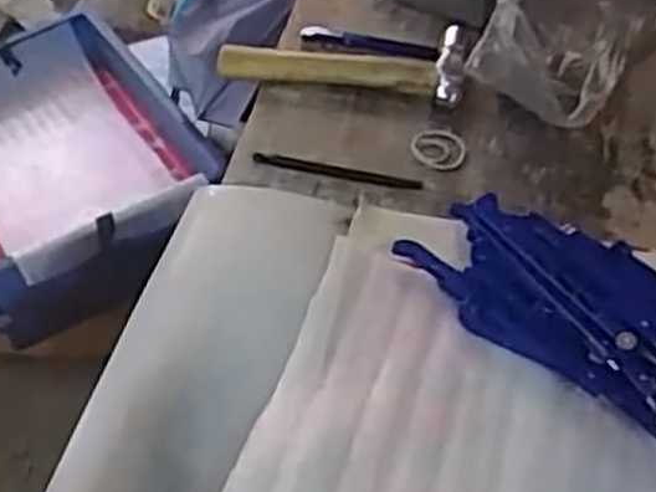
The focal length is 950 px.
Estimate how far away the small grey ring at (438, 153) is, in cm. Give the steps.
Opposite edges: (410, 150), (467, 150)
True size across the view: about 3.3 cm
Apparent size = 467 - 410 = 57 px
Distance = focal length * true size / apparent size = 950 * 3.3 / 57 = 55.0 cm
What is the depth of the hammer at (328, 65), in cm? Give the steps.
Opposite edges: (219, 48), (465, 80)
True size across the view: about 15.8 cm
Apparent size = sqrt((465 - 219)^2 + (80 - 48)^2) = 248 px
Distance = focal length * true size / apparent size = 950 * 15.8 / 248 = 60.5 cm
